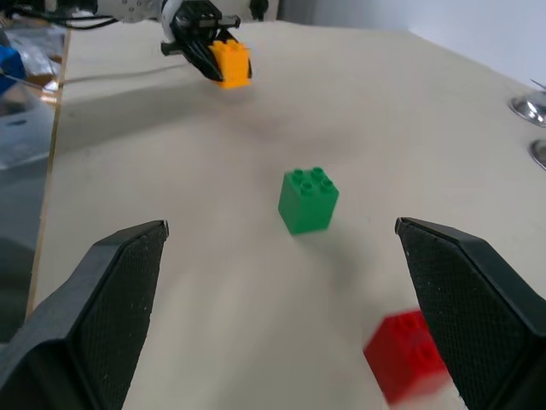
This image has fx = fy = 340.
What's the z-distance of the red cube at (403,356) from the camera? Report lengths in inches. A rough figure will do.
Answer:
Roughly 6 in
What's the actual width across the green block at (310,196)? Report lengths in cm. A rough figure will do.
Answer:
Roughly 5 cm
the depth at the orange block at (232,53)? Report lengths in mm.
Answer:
Roughly 378 mm
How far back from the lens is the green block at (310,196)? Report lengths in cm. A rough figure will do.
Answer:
Roughly 24 cm
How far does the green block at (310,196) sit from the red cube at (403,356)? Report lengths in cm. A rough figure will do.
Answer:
Roughly 12 cm
